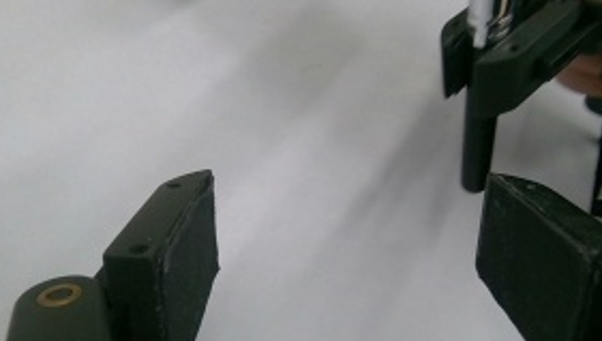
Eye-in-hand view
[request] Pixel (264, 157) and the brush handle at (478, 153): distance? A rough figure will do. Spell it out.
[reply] Ninety millimetres
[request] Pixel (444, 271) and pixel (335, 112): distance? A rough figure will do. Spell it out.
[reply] Ninety-seven millimetres
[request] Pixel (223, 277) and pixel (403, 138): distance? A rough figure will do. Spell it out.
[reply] One hundred thirty-three millimetres
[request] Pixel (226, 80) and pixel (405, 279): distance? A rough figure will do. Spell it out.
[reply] One hundred twenty-six millimetres
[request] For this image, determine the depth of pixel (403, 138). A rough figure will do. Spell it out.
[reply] Two hundred fifty-nine millimetres
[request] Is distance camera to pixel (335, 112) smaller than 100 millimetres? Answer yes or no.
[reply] No
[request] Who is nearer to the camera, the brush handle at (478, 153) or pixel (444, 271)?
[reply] The brush handle at (478, 153)
